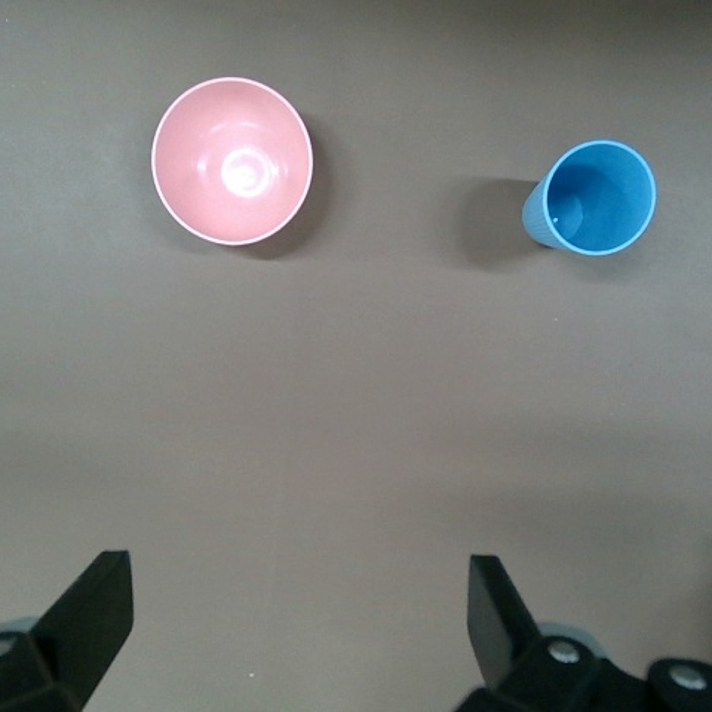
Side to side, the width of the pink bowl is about 135 mm.
